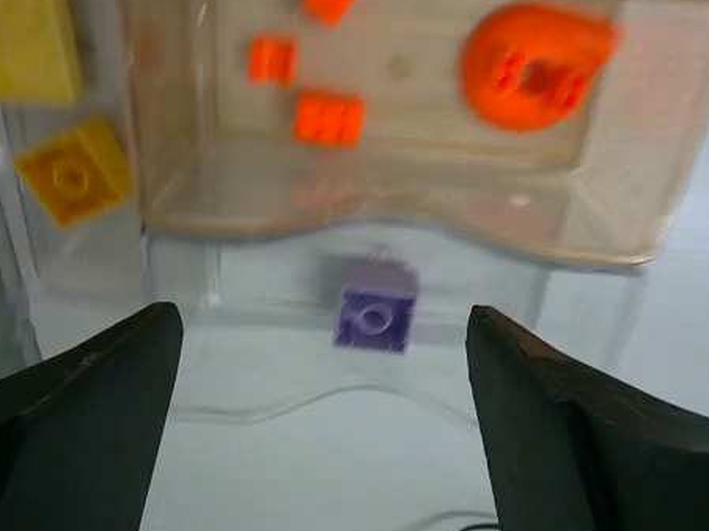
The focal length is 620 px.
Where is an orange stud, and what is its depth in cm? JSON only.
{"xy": [535, 55], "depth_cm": 21.0}
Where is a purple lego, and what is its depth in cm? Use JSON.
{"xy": [381, 288], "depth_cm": 24.6}
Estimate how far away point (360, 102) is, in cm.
22.7
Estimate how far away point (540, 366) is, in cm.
10.0
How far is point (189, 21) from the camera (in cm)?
21.9
